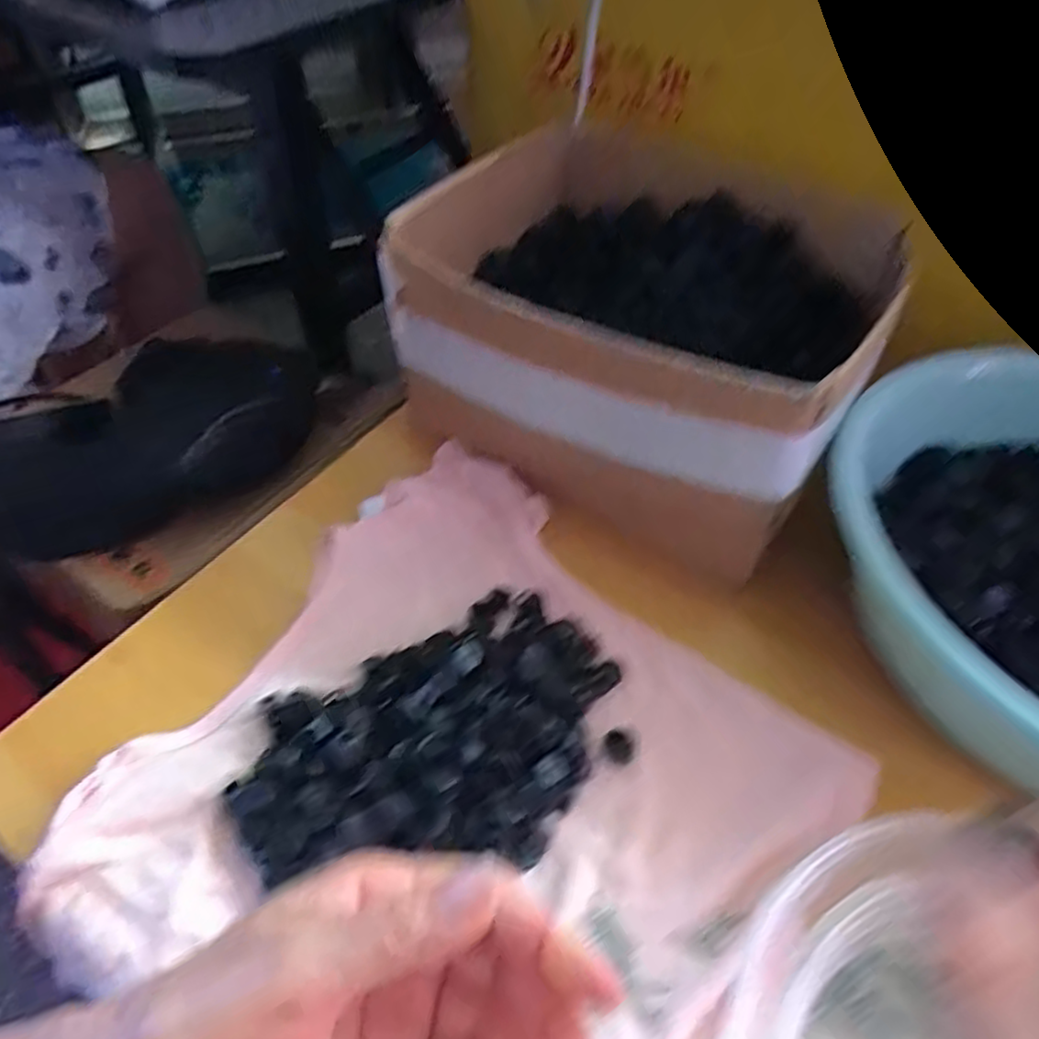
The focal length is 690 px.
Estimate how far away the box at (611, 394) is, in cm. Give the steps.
Edge pixels: (404, 203), (838, 427)
Actual size ≈ 33.3 cm
Size in pixels = √((838 − 404)² + (427 − 203)²) = 488 px
Depth = focal length × actual size / size in pixels = 690 × 33.3 / 488 = 47.1 cm
